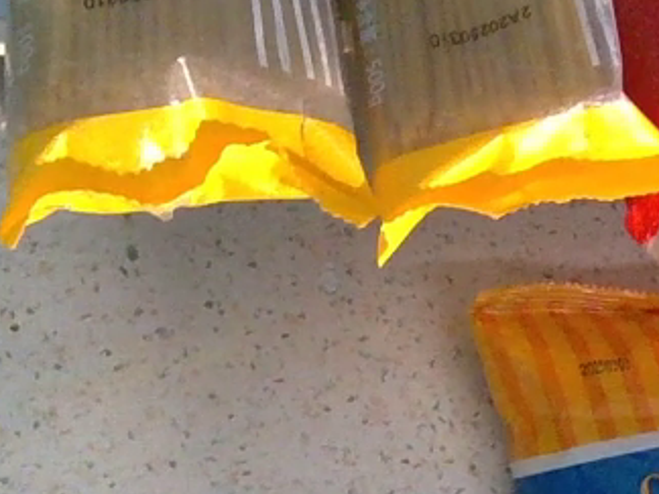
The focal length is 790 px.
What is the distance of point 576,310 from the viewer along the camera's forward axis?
0.251 m

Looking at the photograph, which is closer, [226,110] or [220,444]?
[226,110]

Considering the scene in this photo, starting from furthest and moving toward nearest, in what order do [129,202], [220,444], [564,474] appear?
[220,444] > [564,474] > [129,202]

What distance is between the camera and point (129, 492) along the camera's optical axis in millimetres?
236

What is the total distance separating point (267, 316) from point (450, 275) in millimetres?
66

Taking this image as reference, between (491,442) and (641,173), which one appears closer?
(641,173)

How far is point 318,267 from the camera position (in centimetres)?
27.2

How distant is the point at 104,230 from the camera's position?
26.5 cm

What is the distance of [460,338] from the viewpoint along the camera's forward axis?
271 mm

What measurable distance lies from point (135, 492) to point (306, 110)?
0.414ft

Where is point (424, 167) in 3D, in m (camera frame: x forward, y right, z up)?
(0.190, 0.023, 0.019)

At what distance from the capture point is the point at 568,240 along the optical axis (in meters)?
0.293

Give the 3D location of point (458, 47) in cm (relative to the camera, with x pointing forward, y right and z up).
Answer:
(19.8, 3.2, 4.9)

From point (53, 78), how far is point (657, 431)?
186 millimetres

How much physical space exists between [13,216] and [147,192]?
0.028 meters

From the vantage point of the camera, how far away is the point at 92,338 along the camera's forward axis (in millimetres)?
251

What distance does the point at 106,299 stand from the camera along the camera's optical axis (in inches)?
10.10

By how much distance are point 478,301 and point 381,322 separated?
0.035 metres

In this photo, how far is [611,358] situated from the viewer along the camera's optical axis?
0.778 feet

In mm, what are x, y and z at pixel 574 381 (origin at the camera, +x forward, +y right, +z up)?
(234, 75, -41)

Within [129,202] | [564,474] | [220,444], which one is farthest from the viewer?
[220,444]

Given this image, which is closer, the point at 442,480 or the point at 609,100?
the point at 609,100
